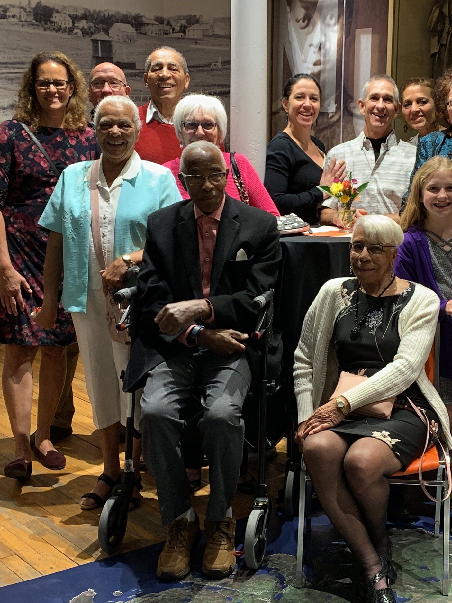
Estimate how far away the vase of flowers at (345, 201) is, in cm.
369.3
